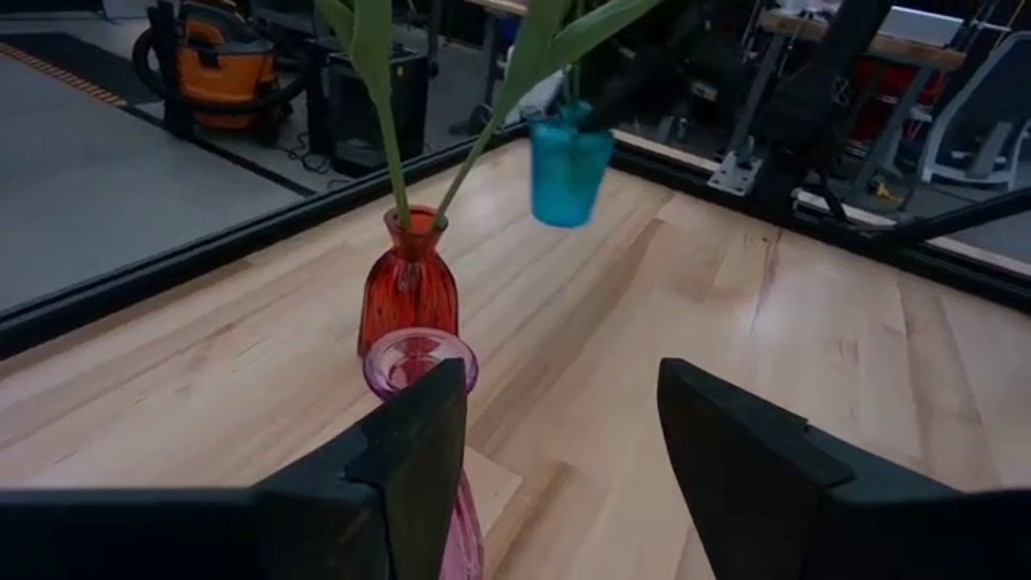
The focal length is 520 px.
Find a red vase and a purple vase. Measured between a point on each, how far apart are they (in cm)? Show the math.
Red vase: at (409, 284), depth ~ 31.8 cm
Purple vase: at (406, 353), depth ~ 16.3 cm
Difference in the image plane ~ 4.0 cm
Depth difference = 31.8 - 16.3 = 15.5 cm
Straight-line distance = sqrt(difference in the image plane**2 + depth difference**2) = sqrt(4.0**2 + 15.5**2) = 16.0 cm
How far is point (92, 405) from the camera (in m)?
0.29
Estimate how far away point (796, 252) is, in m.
0.63
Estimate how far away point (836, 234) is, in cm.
66.2
